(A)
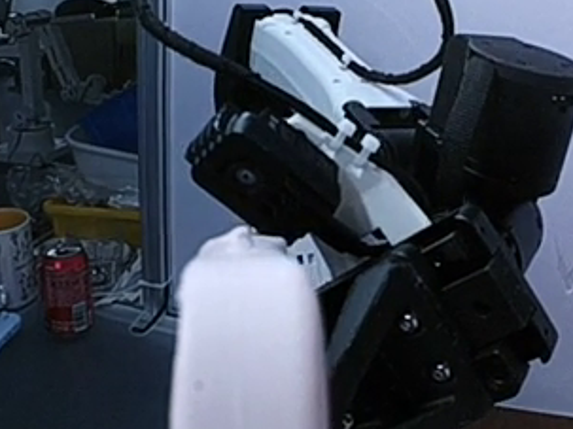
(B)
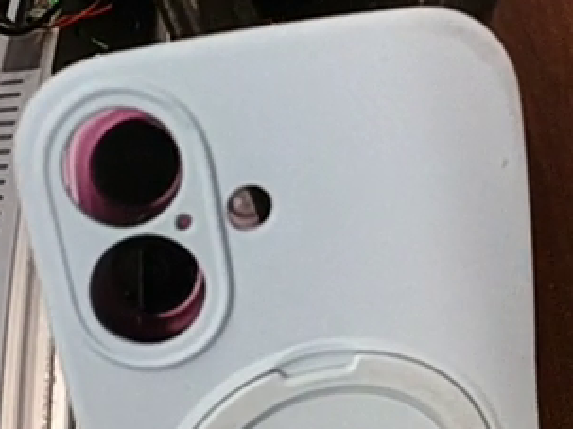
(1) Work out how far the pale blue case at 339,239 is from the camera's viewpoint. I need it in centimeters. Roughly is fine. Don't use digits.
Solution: nine centimetres
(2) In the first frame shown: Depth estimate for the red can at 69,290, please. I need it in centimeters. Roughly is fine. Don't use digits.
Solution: seventy-four centimetres
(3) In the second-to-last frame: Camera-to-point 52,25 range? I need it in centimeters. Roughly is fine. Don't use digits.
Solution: one hundred twenty-two centimetres
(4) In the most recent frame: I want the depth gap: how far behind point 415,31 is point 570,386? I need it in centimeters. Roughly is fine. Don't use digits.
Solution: twenty-five centimetres
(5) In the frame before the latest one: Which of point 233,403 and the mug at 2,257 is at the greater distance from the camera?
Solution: the mug at 2,257
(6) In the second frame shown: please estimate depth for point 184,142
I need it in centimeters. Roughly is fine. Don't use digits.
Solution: eight centimetres
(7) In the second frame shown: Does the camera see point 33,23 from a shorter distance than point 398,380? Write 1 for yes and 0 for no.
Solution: 0
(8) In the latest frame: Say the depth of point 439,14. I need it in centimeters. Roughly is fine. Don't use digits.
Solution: nine centimetres
